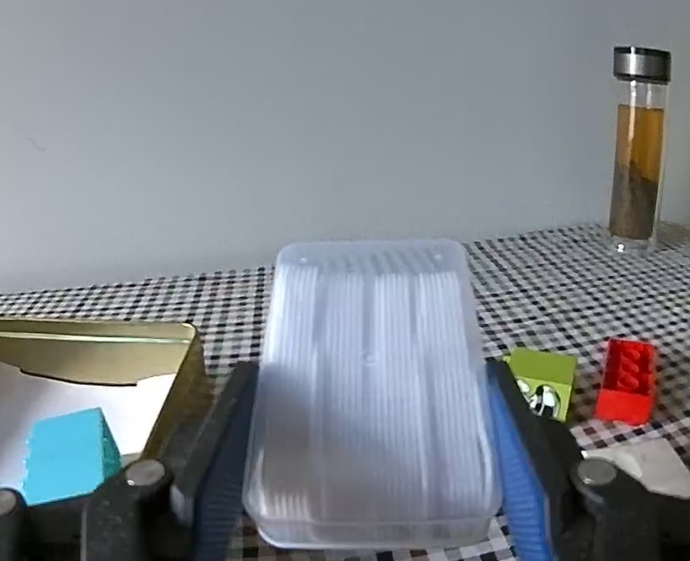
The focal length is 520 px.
What's the depth to the surface at (342, 525)?
A) 9.7cm
B) 5.3cm
C) 1.6cm
D) 2.9cm
-> A
How far is the surface at (330, 410) from me, looking through this camera?
A) 11.1cm
B) 25.5cm
C) 16.9cm
D) 38.6cm
-> A
Estimate how far the surface at (107, 509) lies from the surface at (428, 413) in the physical scene.
A) 4.6cm
B) 10.4cm
C) 6.9cm
-> C
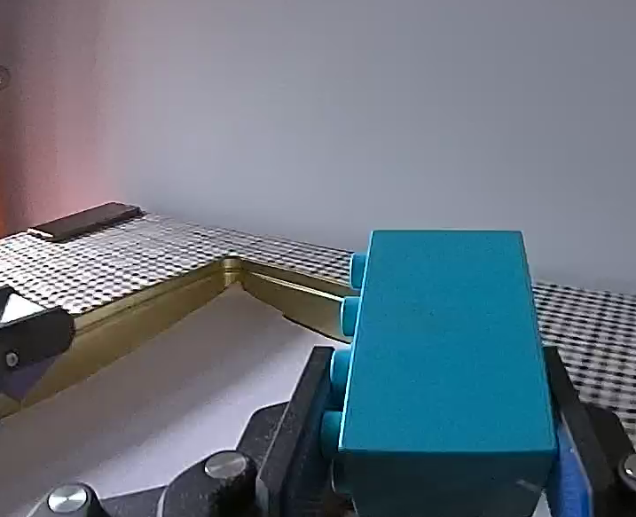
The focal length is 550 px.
What's the depth to the surface at (595, 74)?
A) 44.9cm
B) 93.8cm
-> A
How far is the surface at (231, 28) from me, looking through this camera?
A) 65.3cm
B) 97.7cm
-> A
Estimate how far the surface at (158, 501) lies from the surface at (232, 402) in the physical scene.
A) 14.1cm
B) 4.3cm
C) 25.8cm
D) 7.8cm
-> C
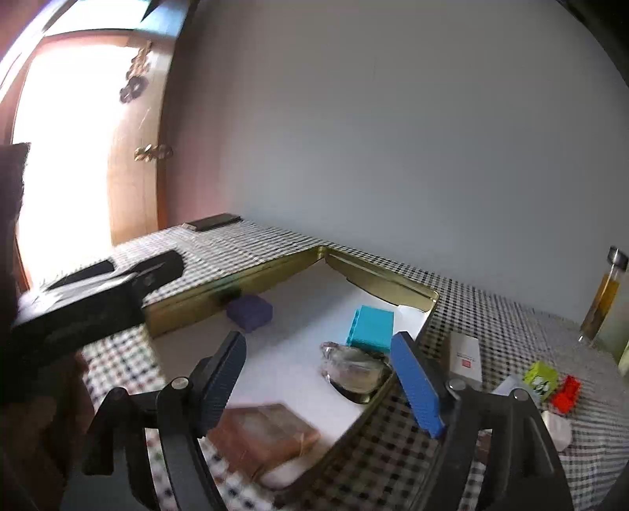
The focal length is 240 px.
What's the depth to the surface at (361, 325)?
A) 15.4cm
B) 51.9cm
C) 34.6cm
D) 23.1cm
-> D
How far is the surface at (421, 200) from me, looking through this camera?
A) 20.9cm
B) 45.7cm
-> B
Estimate how far the surface at (495, 157) lies from the surface at (197, 203) in the physical scene.
A) 91.9cm
B) 44.7cm
-> A
